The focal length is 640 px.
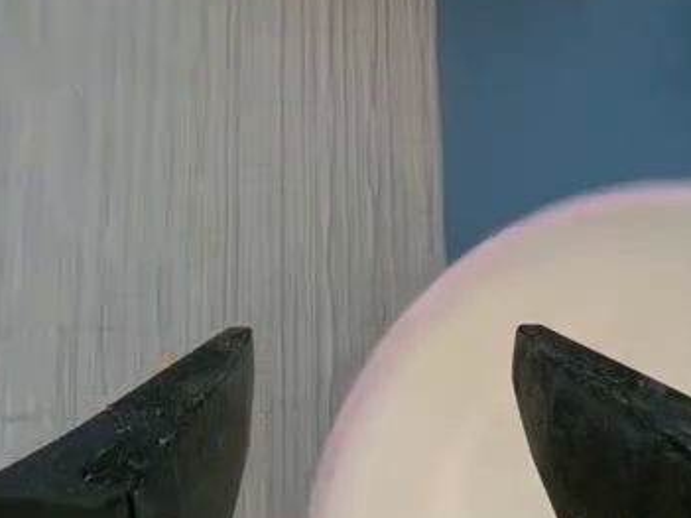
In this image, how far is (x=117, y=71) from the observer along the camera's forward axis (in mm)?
232

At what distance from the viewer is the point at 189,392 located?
0.253 feet

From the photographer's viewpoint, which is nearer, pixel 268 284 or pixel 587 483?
pixel 587 483

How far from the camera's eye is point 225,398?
0.081m

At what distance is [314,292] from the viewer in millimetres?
230

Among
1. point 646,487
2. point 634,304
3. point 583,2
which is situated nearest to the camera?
point 646,487

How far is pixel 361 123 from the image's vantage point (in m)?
0.236

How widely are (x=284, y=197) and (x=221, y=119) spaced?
3.7cm

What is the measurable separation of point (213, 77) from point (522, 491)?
185 mm

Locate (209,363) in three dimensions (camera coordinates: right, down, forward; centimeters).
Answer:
(-1.8, 1.4, 8.6)

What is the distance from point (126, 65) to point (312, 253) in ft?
0.320

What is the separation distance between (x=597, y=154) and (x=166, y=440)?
0.226 m

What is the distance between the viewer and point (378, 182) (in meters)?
0.234

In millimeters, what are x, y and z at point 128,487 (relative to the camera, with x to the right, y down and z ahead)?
(-19, 20, 56)

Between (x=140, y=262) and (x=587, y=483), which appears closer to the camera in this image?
(x=587, y=483)

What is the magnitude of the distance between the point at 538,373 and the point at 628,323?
0.433 feet

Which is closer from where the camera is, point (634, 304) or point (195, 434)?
point (195, 434)

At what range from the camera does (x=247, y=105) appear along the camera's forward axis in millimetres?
234

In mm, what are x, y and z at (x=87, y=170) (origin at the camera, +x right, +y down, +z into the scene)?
(-94, -32, 229)

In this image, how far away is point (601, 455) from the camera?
8.0cm

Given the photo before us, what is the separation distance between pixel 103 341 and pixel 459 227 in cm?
13.6

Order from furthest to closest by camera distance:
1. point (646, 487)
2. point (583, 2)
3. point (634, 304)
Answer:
1. point (583, 2)
2. point (634, 304)
3. point (646, 487)

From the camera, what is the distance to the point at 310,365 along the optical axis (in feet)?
0.749
